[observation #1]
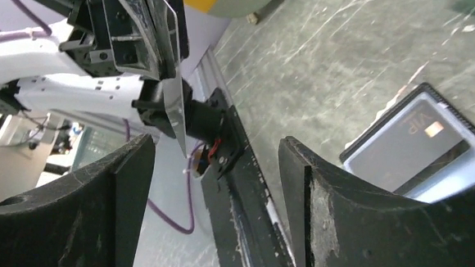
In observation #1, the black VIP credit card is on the right.
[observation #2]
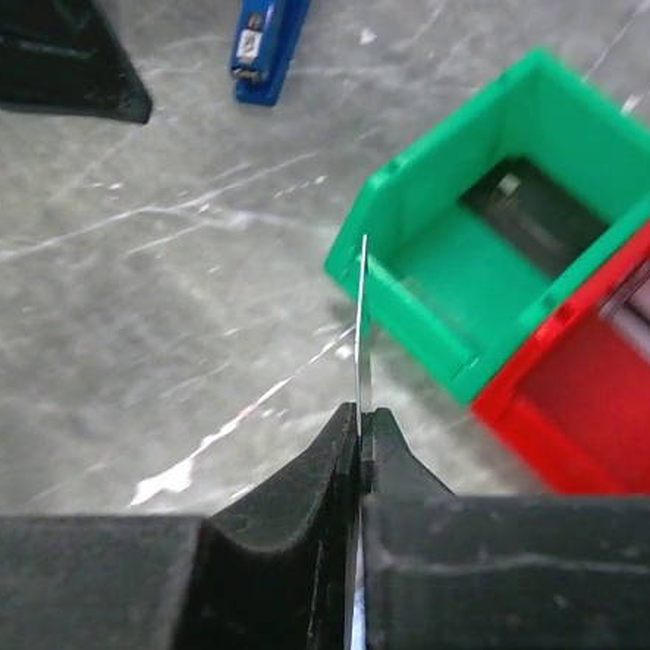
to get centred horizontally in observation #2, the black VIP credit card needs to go left.
